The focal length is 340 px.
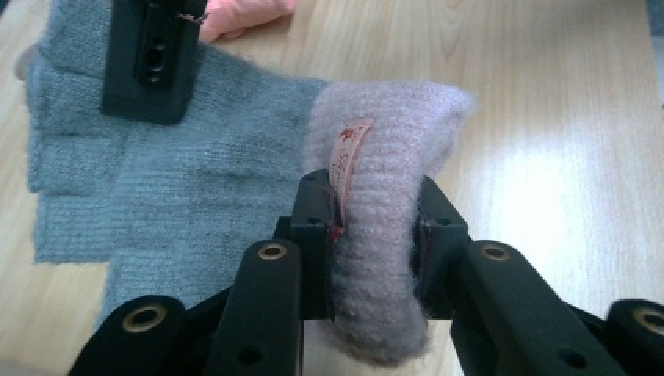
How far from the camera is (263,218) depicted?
11.2cm

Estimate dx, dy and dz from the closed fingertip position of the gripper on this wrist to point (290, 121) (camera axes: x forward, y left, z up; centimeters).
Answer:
(1.6, 2.5, 3.3)

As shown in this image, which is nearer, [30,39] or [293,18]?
[293,18]

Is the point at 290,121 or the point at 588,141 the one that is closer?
the point at 290,121

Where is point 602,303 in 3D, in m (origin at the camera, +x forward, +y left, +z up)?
(0.175, -0.140, -0.059)

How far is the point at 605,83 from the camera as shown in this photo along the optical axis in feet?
0.704

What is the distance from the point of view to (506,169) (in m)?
0.208

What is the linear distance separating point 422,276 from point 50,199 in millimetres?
121

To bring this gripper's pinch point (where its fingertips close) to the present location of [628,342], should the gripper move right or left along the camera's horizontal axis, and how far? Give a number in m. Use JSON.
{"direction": "right", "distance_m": 0.038}

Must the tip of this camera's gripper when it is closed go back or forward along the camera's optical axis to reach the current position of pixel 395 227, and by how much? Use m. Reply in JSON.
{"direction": "back", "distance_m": 0.033}

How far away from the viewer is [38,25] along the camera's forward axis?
35.4cm

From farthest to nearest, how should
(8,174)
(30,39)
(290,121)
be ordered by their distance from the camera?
(30,39) > (8,174) > (290,121)

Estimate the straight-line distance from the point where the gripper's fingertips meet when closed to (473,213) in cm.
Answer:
11.6

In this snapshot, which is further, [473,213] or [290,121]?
[473,213]

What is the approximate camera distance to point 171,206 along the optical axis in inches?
4.34

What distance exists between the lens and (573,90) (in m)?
0.217

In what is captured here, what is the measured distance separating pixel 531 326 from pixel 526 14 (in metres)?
0.265

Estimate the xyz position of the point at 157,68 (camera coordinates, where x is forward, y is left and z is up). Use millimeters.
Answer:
(89, 46, 32)

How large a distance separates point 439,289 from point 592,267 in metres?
0.157

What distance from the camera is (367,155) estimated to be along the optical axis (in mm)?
88

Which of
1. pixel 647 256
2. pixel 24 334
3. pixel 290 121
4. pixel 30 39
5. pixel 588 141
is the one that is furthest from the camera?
pixel 30 39

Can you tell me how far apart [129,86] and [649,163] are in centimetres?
25.9

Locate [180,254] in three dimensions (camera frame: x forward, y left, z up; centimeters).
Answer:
(10.6, 4.7, -2.1)

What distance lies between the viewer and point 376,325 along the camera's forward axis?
0.269 ft

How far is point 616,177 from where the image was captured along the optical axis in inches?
7.65

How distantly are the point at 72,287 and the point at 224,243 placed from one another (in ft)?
0.672
